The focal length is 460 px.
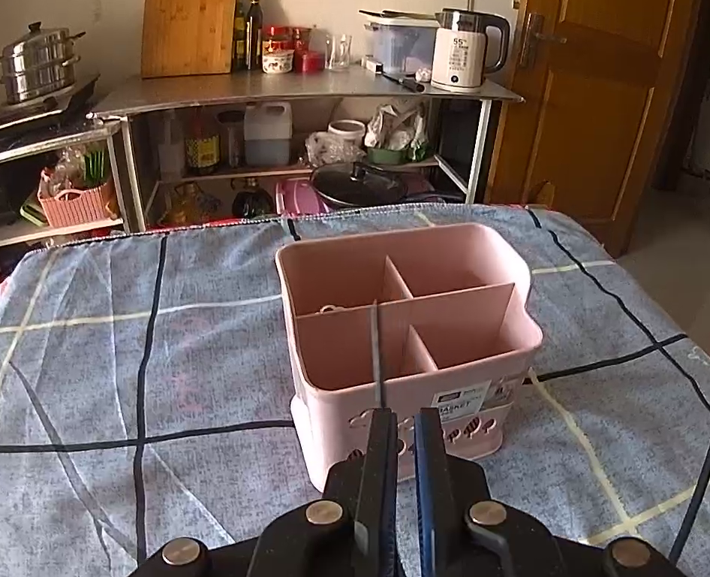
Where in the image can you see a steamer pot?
[36, 58]

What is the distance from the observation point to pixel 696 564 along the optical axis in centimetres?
22.1

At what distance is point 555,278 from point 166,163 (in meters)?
1.311

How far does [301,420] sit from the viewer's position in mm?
332

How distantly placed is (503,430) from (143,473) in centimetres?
27.7

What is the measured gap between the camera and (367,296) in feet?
1.021

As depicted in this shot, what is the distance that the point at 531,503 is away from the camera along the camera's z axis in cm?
28.4

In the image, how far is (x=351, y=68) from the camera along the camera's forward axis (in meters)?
1.431

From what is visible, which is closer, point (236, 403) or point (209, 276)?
point (236, 403)

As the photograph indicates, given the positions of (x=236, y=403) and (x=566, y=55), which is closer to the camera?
(x=236, y=403)

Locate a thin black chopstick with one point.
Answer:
(377, 355)

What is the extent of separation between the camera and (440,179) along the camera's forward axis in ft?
5.285

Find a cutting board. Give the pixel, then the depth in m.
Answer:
(190, 13), 1.223 m

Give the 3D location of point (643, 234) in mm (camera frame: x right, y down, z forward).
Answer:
(1548, -309, 2136)

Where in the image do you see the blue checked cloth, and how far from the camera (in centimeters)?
(115,378), 36.0 centimeters

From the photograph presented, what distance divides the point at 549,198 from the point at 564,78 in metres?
0.474

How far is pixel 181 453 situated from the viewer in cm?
30.8

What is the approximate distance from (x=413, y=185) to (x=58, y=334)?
131.1 cm

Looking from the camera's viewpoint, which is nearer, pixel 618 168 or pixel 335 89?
pixel 335 89

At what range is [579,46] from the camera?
1.243 meters

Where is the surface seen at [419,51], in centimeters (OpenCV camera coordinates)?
(18.3, -74.5, 130.6)

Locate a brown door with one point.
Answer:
(610, 25)

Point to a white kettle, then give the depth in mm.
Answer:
[464,58], 1132 mm
